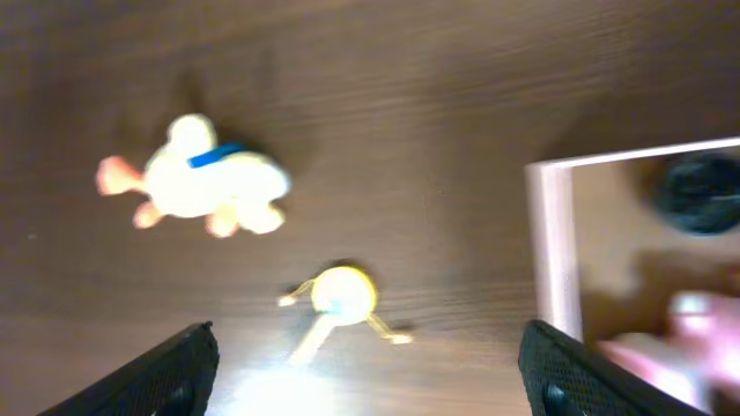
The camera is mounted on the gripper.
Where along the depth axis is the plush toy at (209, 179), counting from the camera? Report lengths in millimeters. That's 303 mm.
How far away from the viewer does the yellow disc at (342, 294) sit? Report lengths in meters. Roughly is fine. That's 0.32 m.
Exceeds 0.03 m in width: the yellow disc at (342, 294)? yes
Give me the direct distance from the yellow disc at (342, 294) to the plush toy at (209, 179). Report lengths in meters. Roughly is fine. Best guess: 0.15 m.
